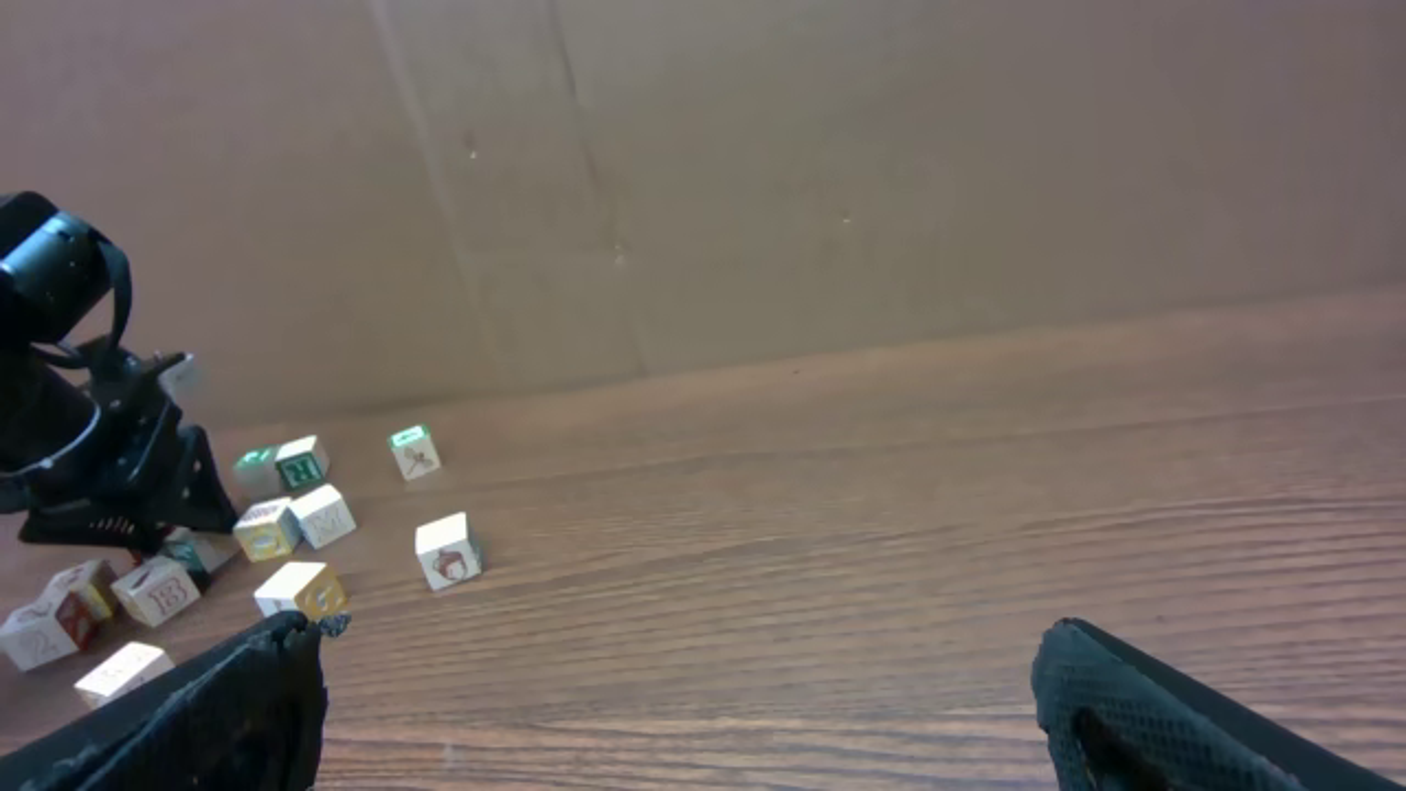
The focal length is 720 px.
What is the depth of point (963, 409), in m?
0.49
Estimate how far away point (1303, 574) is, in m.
0.31
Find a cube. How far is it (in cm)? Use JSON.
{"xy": [447, 546], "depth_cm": 41.7}
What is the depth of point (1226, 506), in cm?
35.5
